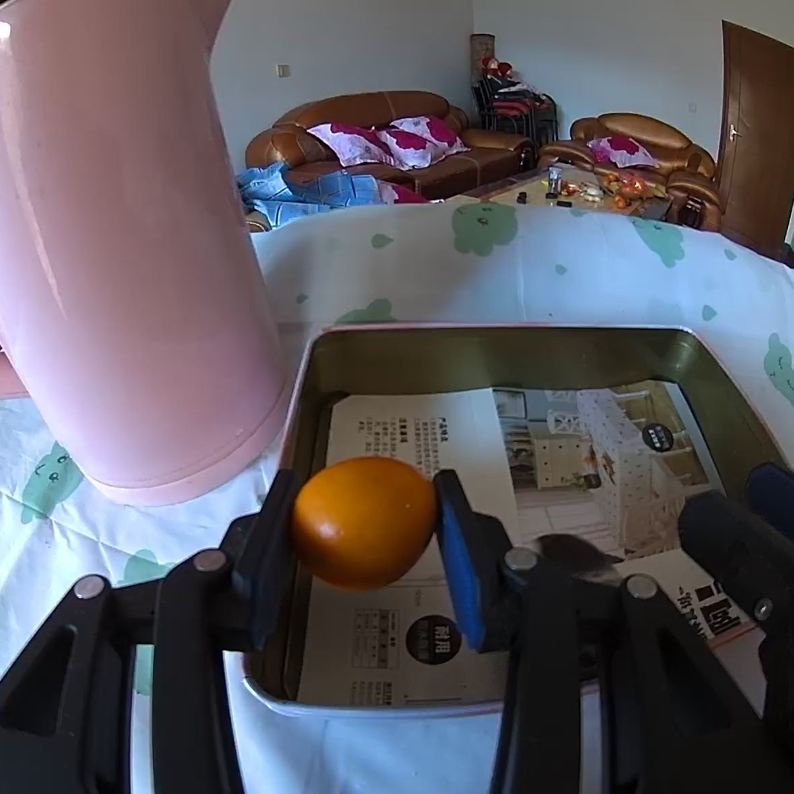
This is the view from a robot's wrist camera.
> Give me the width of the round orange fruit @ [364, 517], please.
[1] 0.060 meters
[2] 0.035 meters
[2]
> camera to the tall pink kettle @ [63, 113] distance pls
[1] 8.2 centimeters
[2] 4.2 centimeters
[1]
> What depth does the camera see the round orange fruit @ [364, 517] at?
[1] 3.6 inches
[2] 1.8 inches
[1]
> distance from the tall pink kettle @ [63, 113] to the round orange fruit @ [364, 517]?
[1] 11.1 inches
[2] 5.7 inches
[2]
